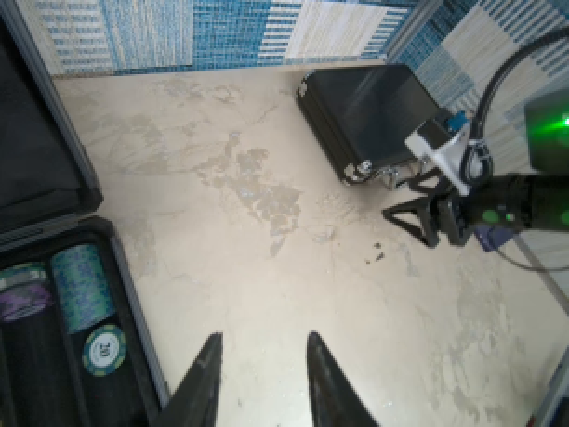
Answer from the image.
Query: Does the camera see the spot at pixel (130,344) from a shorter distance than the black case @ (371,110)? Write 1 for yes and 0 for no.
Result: 1
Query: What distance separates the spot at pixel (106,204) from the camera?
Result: 276 mm.
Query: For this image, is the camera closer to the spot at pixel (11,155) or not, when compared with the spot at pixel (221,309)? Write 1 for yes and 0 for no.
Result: 1
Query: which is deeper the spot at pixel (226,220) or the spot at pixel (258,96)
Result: The spot at pixel (258,96).
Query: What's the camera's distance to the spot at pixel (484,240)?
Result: 519 mm.
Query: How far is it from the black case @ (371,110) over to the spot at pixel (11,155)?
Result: 481 mm.
